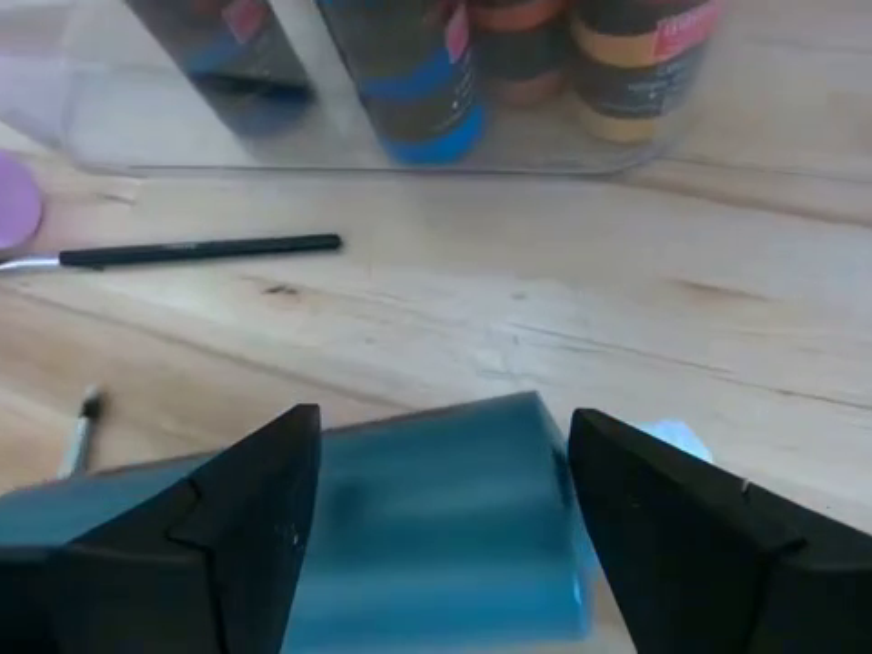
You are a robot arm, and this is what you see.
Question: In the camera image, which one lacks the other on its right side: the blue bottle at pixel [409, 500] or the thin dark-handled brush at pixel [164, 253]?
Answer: the blue bottle

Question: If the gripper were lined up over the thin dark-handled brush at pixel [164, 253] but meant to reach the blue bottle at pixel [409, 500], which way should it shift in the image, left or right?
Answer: right

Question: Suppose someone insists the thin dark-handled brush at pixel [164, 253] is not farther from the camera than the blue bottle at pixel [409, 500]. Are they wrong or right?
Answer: wrong

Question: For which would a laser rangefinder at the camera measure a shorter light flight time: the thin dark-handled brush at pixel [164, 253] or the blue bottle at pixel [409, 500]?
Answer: the blue bottle

